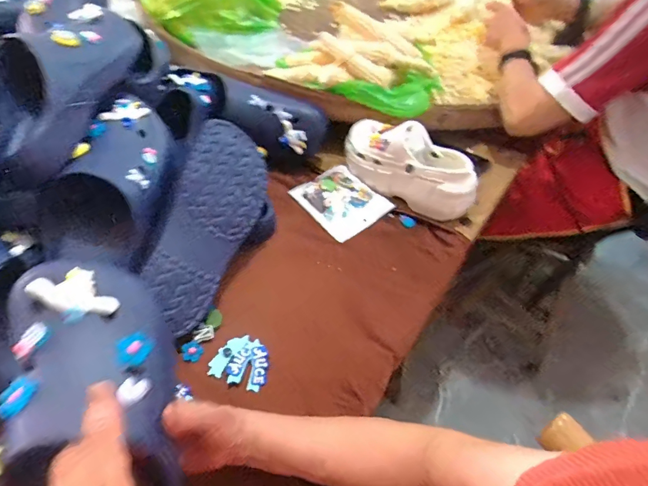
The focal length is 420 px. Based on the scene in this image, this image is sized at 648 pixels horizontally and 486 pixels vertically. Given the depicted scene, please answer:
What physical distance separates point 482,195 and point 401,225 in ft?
1.02

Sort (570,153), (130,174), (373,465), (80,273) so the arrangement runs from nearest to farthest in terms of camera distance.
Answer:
(80,273)
(373,465)
(130,174)
(570,153)

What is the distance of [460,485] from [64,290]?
354mm

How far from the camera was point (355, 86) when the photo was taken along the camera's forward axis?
75.3 cm

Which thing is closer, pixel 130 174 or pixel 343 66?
pixel 130 174

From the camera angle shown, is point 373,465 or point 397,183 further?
point 397,183

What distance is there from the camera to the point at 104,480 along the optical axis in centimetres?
26.2

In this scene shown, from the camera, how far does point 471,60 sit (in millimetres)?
1056

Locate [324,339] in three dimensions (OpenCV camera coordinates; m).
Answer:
(0.001, 0.124, 0.540)

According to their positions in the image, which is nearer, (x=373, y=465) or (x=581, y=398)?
(x=373, y=465)

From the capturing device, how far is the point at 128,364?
0.33 metres

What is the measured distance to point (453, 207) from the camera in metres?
0.67

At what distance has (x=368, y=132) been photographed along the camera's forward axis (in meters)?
0.74

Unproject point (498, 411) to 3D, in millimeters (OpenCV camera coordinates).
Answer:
(468, 452, 1127)

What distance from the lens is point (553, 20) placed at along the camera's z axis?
1.07 m

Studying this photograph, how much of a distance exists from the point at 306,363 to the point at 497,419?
0.84m

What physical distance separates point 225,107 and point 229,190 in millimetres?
190

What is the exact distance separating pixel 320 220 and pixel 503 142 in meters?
0.41

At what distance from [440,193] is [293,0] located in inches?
36.16

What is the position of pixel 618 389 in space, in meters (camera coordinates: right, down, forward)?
(0.917, 0.455, 1.310)

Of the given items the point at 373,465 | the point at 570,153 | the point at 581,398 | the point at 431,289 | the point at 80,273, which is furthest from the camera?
the point at 581,398

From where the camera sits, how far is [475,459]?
358 millimetres

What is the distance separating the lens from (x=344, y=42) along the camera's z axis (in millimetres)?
735
